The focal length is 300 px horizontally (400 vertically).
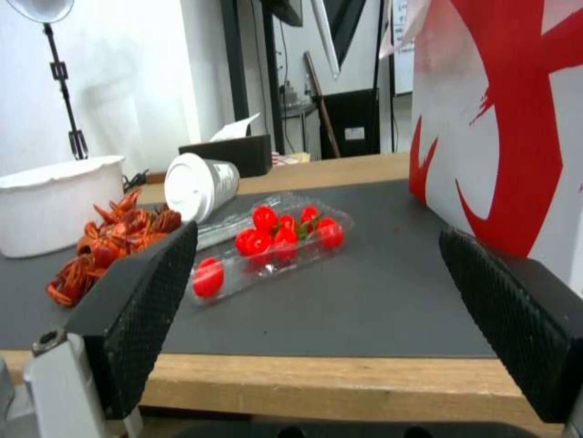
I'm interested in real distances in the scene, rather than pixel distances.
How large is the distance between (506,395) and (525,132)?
14.0 cm

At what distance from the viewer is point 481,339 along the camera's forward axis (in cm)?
20.8

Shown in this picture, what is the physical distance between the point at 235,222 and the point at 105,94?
736 millimetres

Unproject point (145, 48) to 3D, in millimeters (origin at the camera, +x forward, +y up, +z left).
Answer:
(855, 372, 429)

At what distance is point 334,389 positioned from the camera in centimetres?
19.4

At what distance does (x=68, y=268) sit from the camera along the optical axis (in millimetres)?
337

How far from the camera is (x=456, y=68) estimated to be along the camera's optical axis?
0.933ft

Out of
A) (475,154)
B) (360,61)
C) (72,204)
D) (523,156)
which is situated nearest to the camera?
(523,156)

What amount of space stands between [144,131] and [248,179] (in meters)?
0.398

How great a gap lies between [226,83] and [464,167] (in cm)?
89.3

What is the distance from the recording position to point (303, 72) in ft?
9.215

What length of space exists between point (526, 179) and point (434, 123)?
5.61 inches

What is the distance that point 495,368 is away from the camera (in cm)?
18.6

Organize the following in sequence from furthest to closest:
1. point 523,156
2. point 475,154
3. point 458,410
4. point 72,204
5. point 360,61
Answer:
1. point 360,61
2. point 72,204
3. point 475,154
4. point 523,156
5. point 458,410

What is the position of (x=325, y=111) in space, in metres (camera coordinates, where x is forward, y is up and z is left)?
(2.747, 0.745, -0.309)

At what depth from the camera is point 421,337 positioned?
219mm

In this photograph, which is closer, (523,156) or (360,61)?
(523,156)

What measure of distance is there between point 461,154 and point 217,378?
276 millimetres

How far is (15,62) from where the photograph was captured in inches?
37.08

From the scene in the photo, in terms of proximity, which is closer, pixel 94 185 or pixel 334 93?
pixel 94 185

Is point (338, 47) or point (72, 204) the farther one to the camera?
point (338, 47)

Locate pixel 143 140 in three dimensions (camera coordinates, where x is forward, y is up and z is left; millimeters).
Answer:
(932, 185, 474)

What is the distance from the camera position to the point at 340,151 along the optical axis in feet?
9.256
